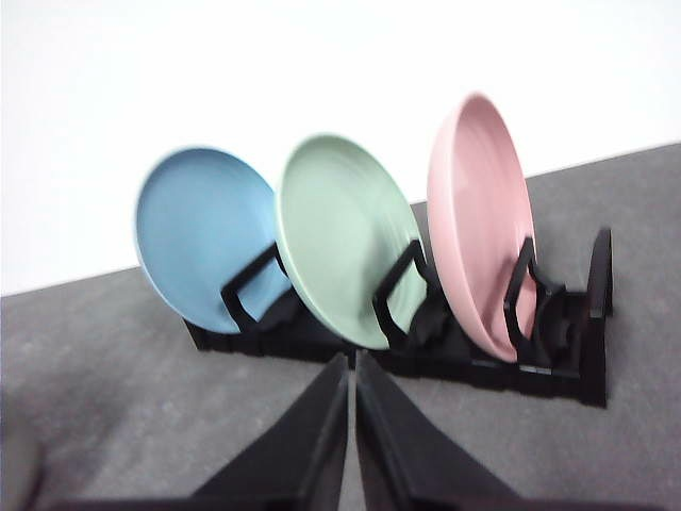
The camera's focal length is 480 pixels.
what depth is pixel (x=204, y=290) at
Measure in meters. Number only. 0.501
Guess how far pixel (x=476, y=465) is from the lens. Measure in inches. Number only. 3.0
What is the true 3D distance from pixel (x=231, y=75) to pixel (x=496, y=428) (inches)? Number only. 22.8
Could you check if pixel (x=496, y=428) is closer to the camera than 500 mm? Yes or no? yes
